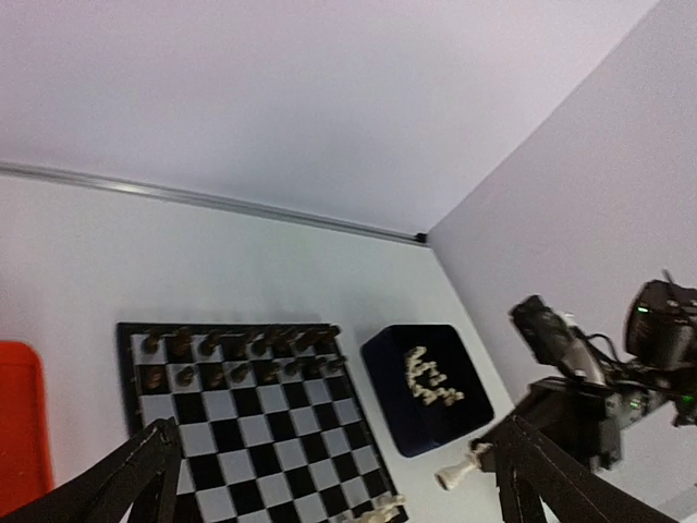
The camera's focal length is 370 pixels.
Would the gripper need to travel left to come in line with the board located at (279, 444), which stays still?
[A] No
[B] Yes
B
If the board located at (279, 444) were picked up and set down at the dark blue tray located at (419, 427), which way would it have moved across the image: left or right?
[A] left
[B] right
B
Does forward motion of 100 millimetres put the gripper's fingertips on the near side of the point level with the dark blue tray located at (419, 427)?
[A] No
[B] Yes
B
Will moving the gripper forward by 370 millimetres undershoot the board located at (279, 444) at the fingertips?
[A] Yes
[B] No
B
